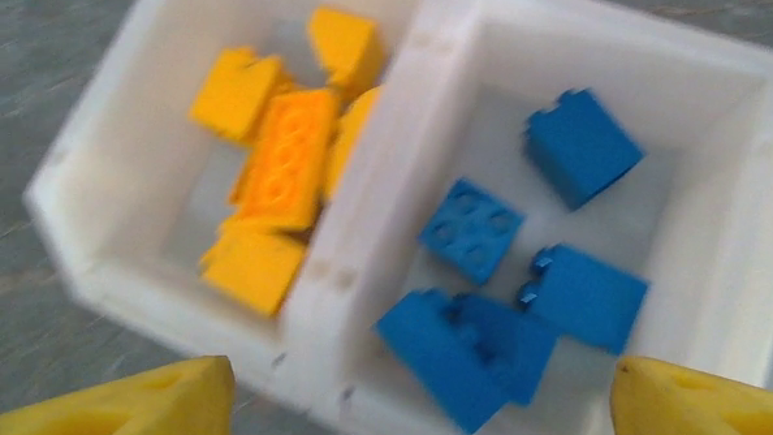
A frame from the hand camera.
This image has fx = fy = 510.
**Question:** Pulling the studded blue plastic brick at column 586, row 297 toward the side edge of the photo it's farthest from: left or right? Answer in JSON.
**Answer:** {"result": "left"}

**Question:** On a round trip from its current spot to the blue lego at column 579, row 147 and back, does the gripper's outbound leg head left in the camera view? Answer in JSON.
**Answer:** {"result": "no"}

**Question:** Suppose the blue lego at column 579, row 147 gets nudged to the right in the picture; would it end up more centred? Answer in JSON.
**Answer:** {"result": "no"}

